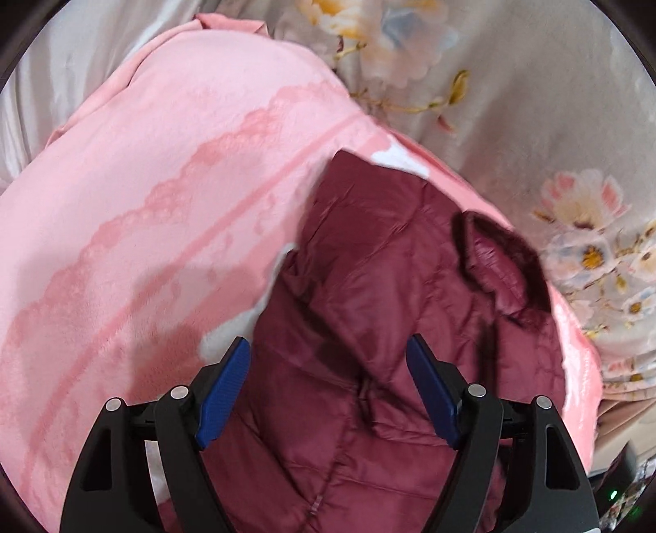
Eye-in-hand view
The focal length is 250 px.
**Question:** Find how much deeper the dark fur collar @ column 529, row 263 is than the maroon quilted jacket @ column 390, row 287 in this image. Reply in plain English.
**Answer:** Relative to the camera, the dark fur collar @ column 529, row 263 is deeper than the maroon quilted jacket @ column 390, row 287 by 9.8 centimeters.

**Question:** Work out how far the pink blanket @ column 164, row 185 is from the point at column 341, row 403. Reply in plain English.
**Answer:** The straight-line distance between the pink blanket @ column 164, row 185 and the point at column 341, row 403 is 22.6 centimeters.

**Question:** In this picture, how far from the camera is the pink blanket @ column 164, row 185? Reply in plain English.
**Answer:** The depth at the pink blanket @ column 164, row 185 is 17.8 centimeters.

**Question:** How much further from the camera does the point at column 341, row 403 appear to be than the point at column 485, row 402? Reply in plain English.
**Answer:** The point at column 341, row 403 is farther from the camera than the point at column 485, row 402 by 9.6 centimeters.

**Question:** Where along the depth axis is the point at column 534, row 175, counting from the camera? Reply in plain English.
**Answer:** In camera coordinates, the point at column 534, row 175 has a depth of 30.3 centimeters.

